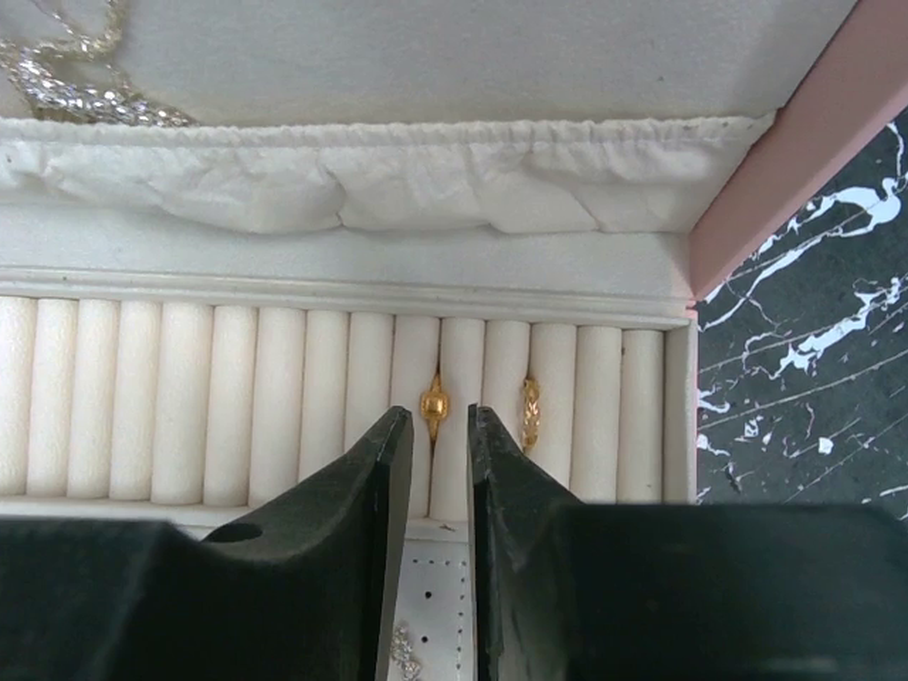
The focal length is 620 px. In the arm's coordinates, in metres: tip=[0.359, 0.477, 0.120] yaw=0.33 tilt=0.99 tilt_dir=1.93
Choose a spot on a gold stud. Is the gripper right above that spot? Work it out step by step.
Gold stud: pixel (434, 400)
Going straight down, the gripper lands at: (443, 419)
Gap right in the picture ≈ -0.002 m
Gap up in the picture ≈ 0.005 m
Picture right, in the arm's axes = (cos(yaw), sin(yaw)) = (cos(0.33), sin(0.33)) = (0.946, 0.324)
Picture up, in the arm's axes = (-sin(yaw), cos(yaw)) = (-0.324, 0.946)
Move = gap right * picture right + gap up * picture up = -0.002 * (0.946, 0.324) + 0.005 * (-0.324, 0.946) = (-0.004, 0.004) m
Target = tip + move = (0.359, 0.477) + (-0.004, 0.004) = (0.355, 0.481) m
Length of the move = sqrt((-0.004)^2 + 0.004^2) = 0.006 m
Lined up (within 0.02 m)? 0.006 < 0.02, so yes
